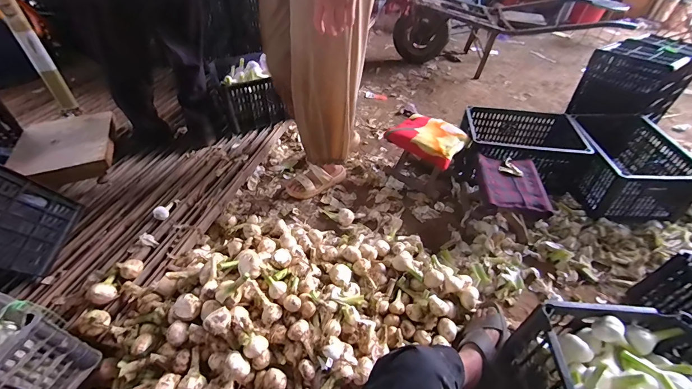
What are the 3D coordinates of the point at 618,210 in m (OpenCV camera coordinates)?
(1.023, 0.060, 1.177)

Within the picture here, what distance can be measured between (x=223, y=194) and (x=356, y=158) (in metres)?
0.619

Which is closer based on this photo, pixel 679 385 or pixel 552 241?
pixel 679 385

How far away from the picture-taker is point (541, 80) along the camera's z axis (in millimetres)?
2184

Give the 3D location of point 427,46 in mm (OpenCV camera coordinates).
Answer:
(598, -1090, 2317)

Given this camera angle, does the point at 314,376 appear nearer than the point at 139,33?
Yes

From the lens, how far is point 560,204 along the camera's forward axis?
1306 mm

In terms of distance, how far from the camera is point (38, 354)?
1.974 feet

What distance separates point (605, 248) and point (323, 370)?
1.071m

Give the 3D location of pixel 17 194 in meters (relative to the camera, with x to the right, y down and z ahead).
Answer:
(-0.825, -0.001, 0.788)

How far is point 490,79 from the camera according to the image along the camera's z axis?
2.224 meters

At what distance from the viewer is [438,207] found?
129.1 centimetres

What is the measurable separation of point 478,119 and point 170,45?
1.304 m

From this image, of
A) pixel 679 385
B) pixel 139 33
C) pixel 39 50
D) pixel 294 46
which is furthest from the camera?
pixel 39 50

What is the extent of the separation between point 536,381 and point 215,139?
1.403 m

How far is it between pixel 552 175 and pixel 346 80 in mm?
983

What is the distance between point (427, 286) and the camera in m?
0.954

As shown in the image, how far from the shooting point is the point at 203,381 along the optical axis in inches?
27.36

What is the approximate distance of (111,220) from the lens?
1.058 m

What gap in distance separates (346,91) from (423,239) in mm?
602

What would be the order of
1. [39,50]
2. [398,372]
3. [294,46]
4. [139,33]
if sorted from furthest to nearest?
[39,50] > [139,33] > [294,46] > [398,372]

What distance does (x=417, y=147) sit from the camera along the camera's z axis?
123.3 centimetres
